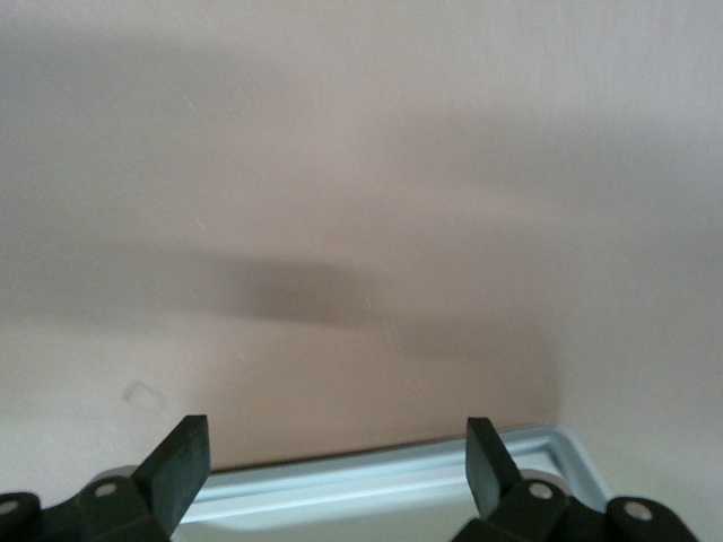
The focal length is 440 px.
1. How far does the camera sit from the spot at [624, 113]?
about 0.196 meters
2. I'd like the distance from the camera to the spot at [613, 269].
about 0.235 meters
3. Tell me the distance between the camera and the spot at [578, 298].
about 0.244 meters
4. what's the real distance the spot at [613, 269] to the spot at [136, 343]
about 0.270 meters
